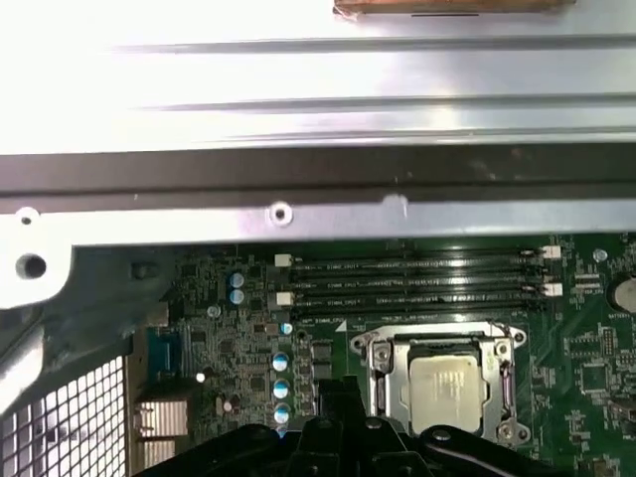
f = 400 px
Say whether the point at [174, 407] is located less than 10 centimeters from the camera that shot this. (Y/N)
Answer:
N
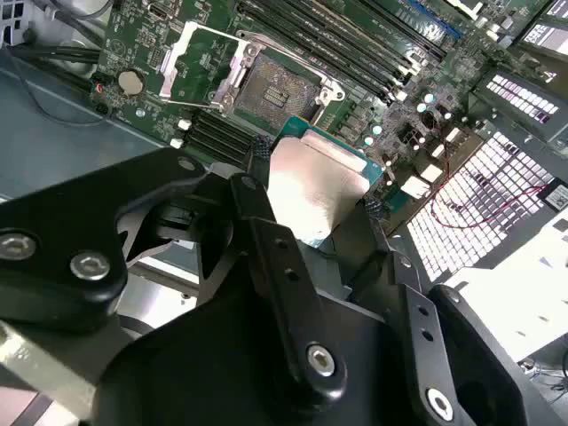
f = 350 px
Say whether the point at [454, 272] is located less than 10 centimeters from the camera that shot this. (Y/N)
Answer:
N
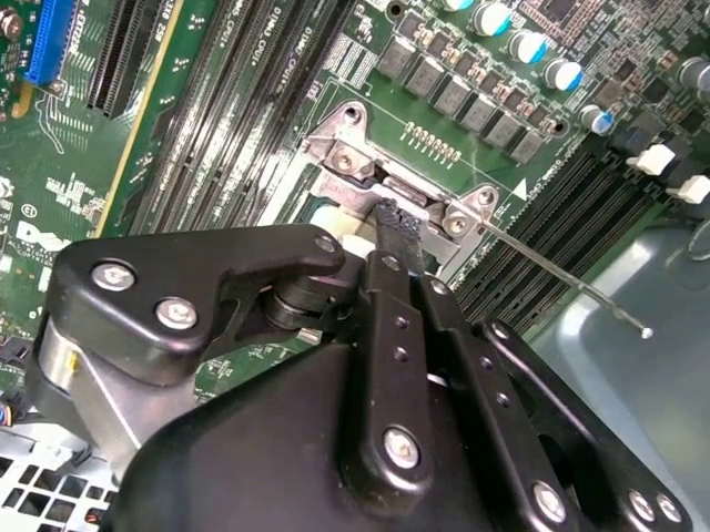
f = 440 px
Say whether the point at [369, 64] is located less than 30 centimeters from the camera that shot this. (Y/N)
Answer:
Y
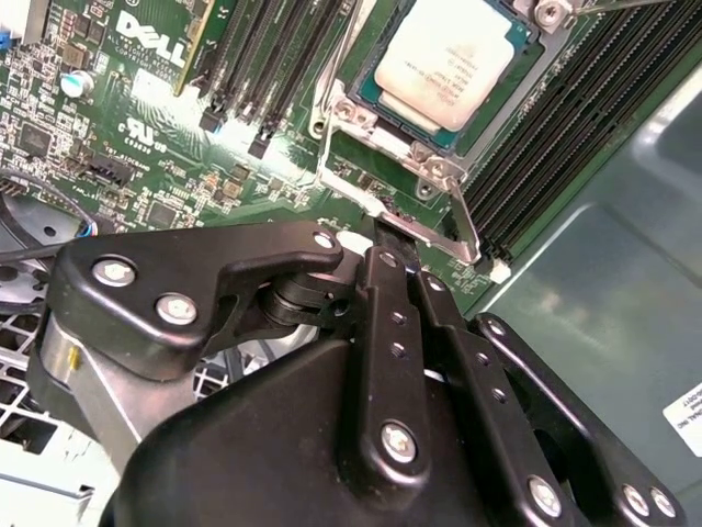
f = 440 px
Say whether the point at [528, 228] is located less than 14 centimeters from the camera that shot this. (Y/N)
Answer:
N
